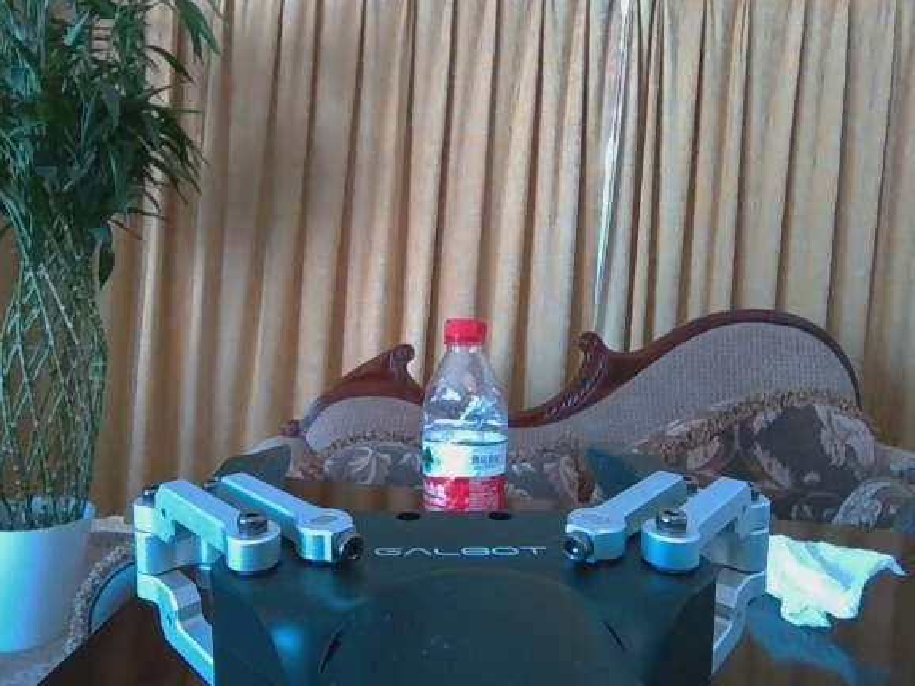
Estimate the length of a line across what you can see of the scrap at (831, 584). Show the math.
Real span ≈ 6.3 cm
Edge pixels: (825, 627), (837, 546)
Span in the image = √((837 − 825)² + (627 − 546)²) = 82 px
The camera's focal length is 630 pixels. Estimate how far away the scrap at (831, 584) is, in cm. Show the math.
Distance = focal length × real span / span in the image = 630 × 6.3 / 82 = 48.4 cm
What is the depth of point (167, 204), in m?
2.46
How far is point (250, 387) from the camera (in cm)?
250.3
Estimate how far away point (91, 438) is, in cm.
184.7
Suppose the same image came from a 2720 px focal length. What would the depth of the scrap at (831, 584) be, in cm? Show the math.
Distance = focal length × real span / span in the image = 2720 × 6.3 / 82 = 209.0 cm
